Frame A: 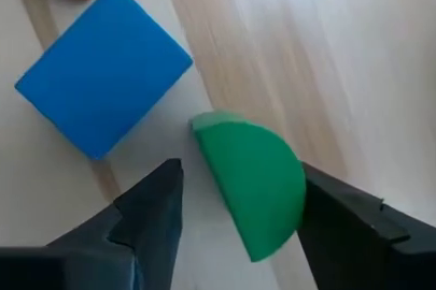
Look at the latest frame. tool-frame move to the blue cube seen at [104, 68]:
Left: 1.4in, up: 1.4in, back: 0.3in
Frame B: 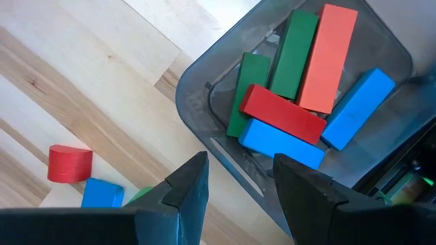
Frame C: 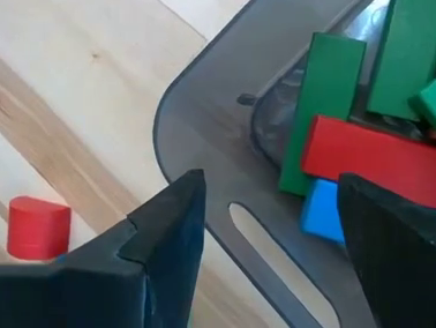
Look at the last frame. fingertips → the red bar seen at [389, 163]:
2.6in
